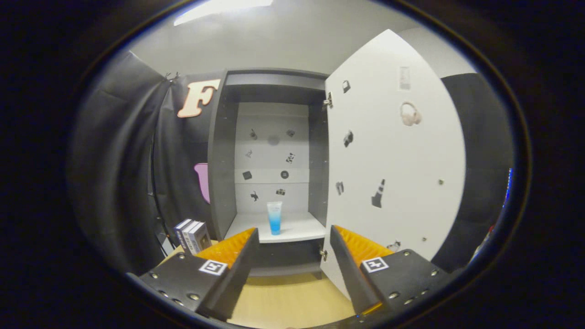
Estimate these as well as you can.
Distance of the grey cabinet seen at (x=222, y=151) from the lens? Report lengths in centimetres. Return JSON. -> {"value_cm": 45.5}
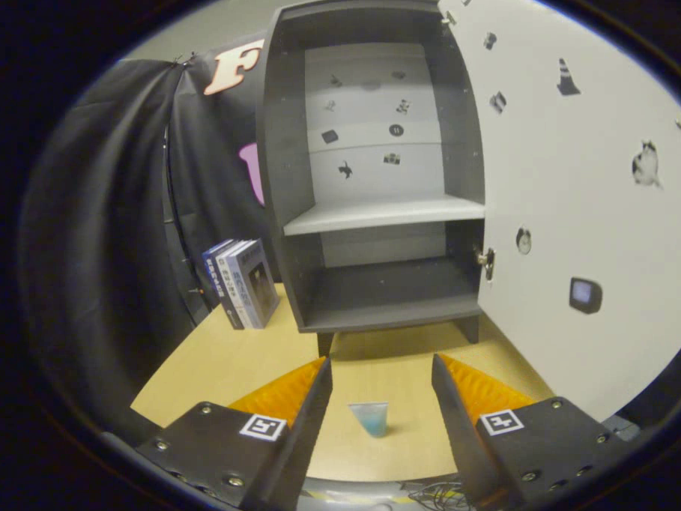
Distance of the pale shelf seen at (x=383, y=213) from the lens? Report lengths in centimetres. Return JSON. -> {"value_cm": 39.3}
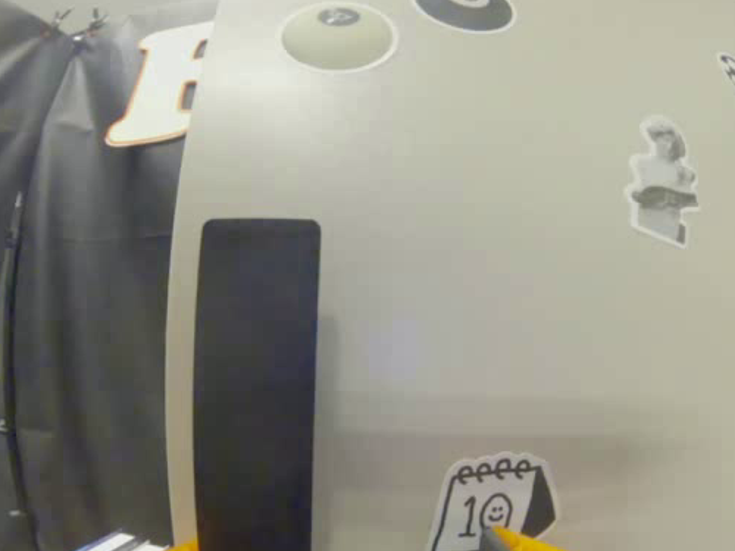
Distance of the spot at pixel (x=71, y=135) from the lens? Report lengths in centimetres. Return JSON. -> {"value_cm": 77.4}
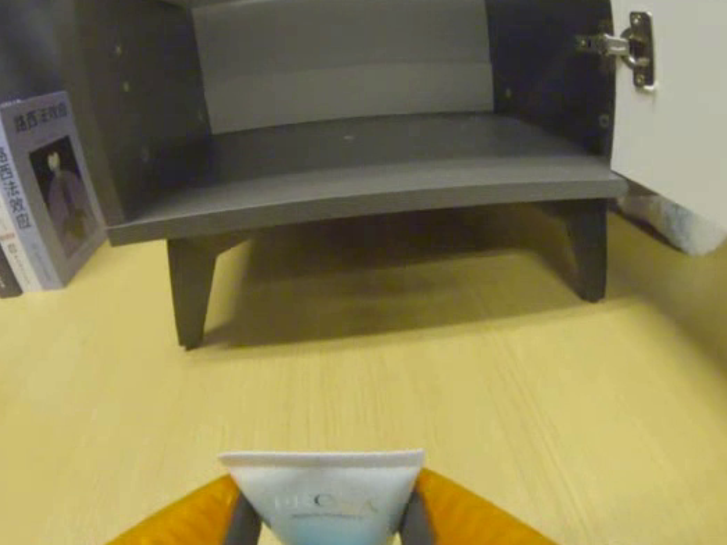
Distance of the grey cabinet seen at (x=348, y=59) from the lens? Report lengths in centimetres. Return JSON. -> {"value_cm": 45.9}
